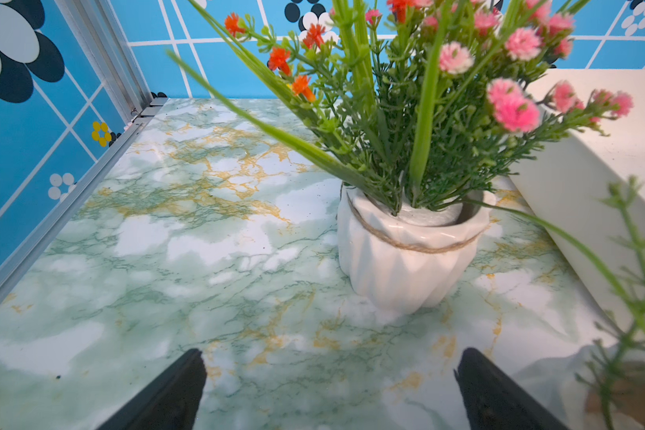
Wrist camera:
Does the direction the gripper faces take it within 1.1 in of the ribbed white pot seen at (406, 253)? no
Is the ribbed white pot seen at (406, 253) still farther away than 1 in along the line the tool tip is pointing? yes
